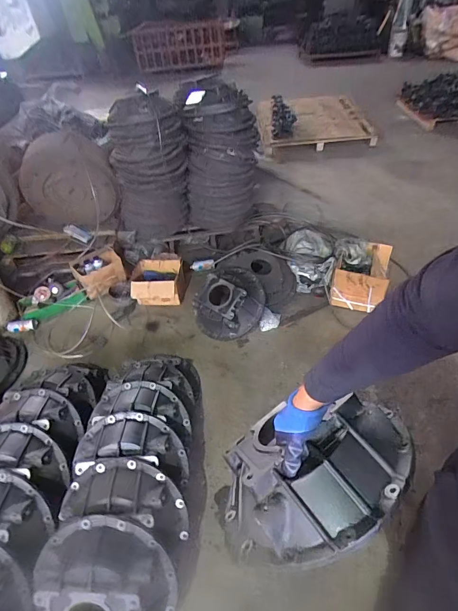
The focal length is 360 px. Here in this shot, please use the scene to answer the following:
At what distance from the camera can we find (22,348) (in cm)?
178.2

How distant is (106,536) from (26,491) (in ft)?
1.005

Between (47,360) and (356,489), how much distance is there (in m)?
1.525

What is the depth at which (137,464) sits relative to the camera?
1.101m

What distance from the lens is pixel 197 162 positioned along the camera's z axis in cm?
204.5

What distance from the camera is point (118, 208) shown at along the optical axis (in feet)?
7.193

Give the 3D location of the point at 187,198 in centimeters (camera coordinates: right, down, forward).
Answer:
(-25.0, -65.3, 220.1)

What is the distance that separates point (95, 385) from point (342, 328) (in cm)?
116.8

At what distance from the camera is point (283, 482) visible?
60.6 centimetres

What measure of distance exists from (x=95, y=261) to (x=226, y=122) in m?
1.050

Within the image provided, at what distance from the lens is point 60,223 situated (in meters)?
2.253

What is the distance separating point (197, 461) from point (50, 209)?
168.1cm

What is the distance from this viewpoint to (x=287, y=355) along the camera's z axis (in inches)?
67.25

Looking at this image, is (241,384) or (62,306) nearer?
(241,384)

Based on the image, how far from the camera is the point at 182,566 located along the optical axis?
1.153m

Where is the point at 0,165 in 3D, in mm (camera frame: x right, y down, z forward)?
(-1194, -731, 1881)

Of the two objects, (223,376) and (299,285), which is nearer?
(223,376)

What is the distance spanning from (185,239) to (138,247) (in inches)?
12.03

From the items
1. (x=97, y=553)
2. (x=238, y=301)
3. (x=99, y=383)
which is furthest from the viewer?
(x=238, y=301)

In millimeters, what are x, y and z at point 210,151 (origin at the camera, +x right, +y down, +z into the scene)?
(-104, -858, 2005)

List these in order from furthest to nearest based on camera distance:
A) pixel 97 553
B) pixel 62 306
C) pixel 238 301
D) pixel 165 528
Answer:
pixel 62 306
pixel 238 301
pixel 165 528
pixel 97 553

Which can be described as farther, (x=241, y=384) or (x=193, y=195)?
(x=193, y=195)

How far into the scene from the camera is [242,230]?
2436 millimetres
